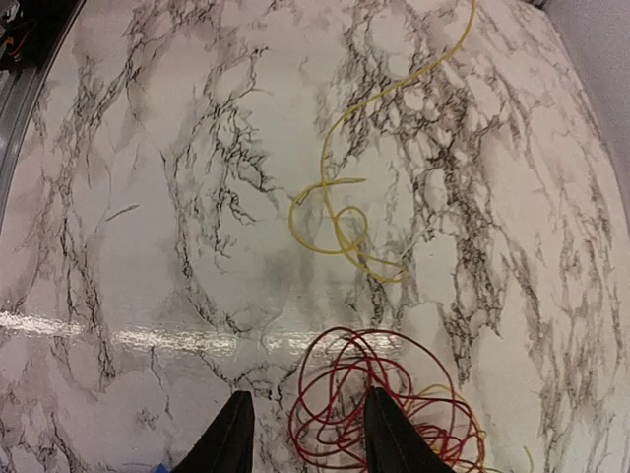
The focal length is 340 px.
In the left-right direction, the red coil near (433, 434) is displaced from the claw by 9.8cm to the right.
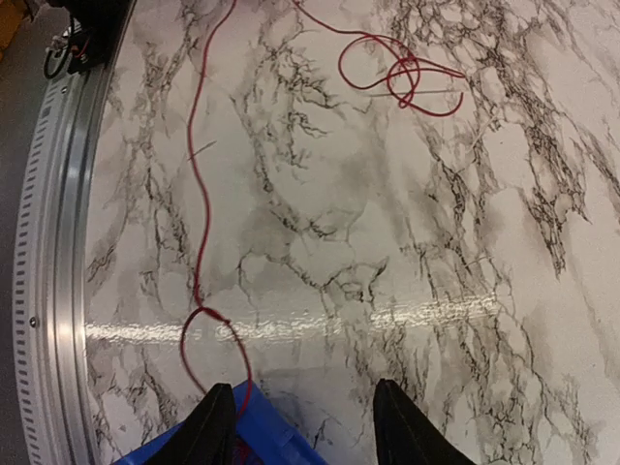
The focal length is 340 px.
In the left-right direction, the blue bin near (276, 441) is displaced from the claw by 1.4cm to the left.
